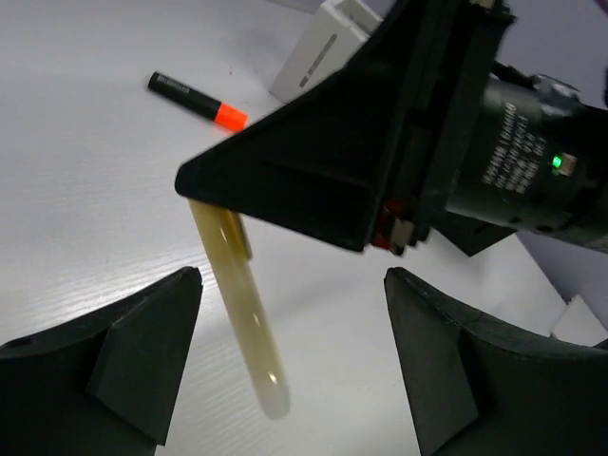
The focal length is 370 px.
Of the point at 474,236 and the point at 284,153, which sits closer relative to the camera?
the point at 284,153

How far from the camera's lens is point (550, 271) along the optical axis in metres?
0.720

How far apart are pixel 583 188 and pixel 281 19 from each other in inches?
24.47

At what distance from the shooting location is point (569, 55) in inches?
24.95

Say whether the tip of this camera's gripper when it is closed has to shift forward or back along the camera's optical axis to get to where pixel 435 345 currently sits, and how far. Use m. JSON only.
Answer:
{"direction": "back", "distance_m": 0.057}

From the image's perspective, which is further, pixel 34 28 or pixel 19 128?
pixel 34 28

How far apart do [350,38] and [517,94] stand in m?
0.327

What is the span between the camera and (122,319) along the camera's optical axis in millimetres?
91

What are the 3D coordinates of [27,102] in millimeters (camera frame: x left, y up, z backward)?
(226, 106, -297)

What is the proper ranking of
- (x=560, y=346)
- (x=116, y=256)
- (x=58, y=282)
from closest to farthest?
(x=560, y=346)
(x=58, y=282)
(x=116, y=256)

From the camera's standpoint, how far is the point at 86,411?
74 millimetres

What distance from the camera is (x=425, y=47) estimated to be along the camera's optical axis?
0.119 meters

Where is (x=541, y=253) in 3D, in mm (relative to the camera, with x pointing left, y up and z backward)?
(-461, -38, -722)

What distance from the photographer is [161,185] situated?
0.326 meters

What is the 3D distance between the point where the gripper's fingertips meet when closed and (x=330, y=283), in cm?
23.0

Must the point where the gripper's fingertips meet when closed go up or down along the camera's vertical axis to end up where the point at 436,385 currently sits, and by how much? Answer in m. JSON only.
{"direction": "down", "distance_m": 0.022}

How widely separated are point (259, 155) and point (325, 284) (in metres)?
0.246

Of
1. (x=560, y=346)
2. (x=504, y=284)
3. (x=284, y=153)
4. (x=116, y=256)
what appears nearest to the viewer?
(x=560, y=346)

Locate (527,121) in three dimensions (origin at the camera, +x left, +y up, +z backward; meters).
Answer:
(-0.079, 0.040, -0.132)

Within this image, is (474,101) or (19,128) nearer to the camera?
(474,101)

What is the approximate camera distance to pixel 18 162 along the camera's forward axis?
0.269m

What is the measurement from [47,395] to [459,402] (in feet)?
0.260

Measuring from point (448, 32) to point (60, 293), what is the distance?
0.860 ft

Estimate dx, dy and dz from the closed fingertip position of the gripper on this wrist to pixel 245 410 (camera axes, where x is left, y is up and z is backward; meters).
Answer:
(0.038, -0.112, -0.117)

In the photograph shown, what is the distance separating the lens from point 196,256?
1.012 feet

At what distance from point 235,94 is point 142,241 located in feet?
0.788

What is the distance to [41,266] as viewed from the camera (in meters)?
0.243
